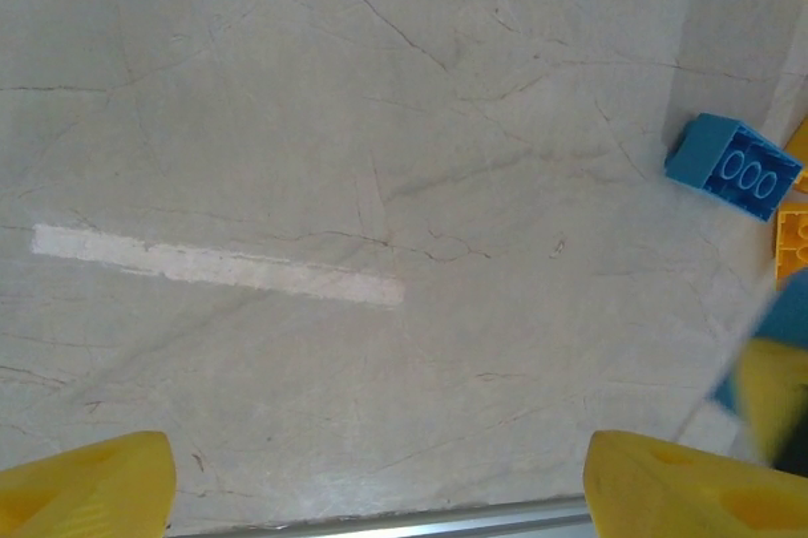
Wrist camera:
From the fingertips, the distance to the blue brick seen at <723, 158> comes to 217 millimeters.
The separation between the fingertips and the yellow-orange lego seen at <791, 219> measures 305 millimeters.
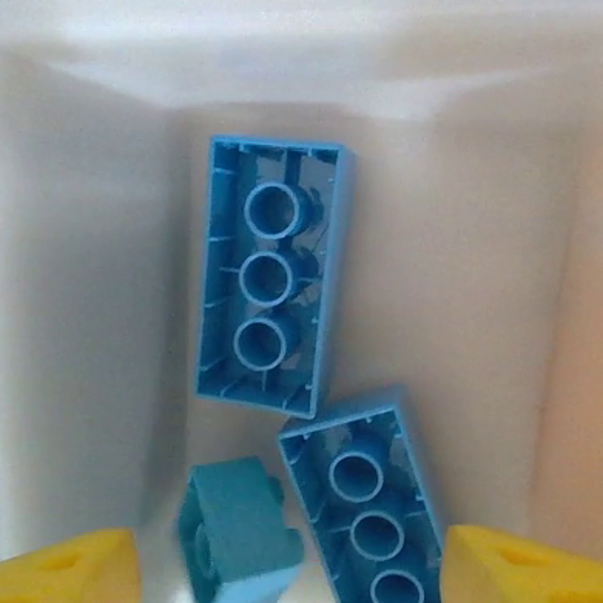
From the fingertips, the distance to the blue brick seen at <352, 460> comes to 60 millimeters.
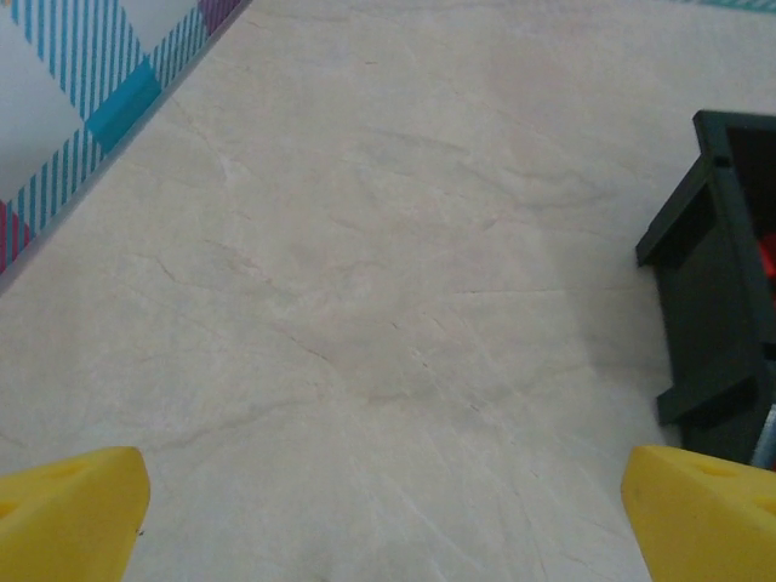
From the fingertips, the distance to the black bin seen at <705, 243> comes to 198 millimeters.
